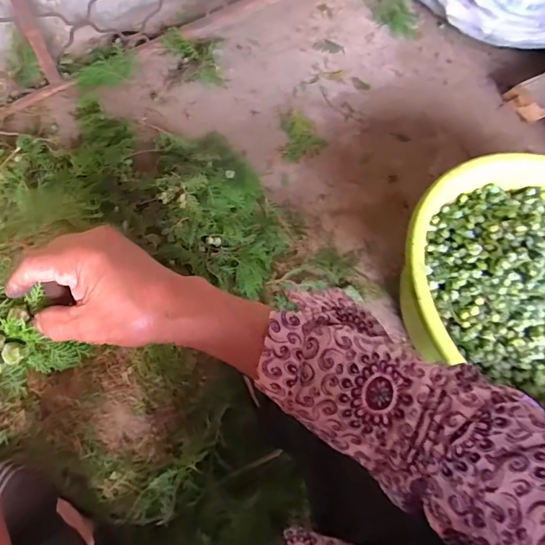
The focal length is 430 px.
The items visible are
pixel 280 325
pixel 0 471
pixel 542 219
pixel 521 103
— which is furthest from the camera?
pixel 521 103

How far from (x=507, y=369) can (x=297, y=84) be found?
66.7cm

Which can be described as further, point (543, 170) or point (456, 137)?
point (456, 137)

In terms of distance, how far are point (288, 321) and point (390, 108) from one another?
829 millimetres

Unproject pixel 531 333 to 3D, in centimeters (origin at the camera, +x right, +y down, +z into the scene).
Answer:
(35.6, 7.5, 73.2)

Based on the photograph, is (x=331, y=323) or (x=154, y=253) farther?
(x=154, y=253)

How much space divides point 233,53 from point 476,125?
0.585m

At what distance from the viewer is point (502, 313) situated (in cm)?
73.6

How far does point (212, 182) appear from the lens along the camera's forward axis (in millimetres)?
804

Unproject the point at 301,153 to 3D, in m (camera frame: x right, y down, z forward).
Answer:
(0.056, -0.259, 0.915)

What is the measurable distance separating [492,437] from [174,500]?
485mm

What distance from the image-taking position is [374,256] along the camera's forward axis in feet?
2.966

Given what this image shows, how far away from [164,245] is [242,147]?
0.976 feet

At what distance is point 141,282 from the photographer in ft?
0.872

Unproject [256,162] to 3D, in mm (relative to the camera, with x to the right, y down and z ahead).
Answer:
(-38, -236, 894)

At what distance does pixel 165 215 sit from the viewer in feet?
2.522

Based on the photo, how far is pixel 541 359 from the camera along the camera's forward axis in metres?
0.735

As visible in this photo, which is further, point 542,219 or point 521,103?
point 521,103

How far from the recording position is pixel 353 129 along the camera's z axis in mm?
951

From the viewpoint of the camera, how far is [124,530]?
648 millimetres

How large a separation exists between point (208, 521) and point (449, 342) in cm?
39.8

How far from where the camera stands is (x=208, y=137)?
2.810ft

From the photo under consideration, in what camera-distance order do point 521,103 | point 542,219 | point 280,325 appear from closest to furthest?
point 280,325
point 542,219
point 521,103
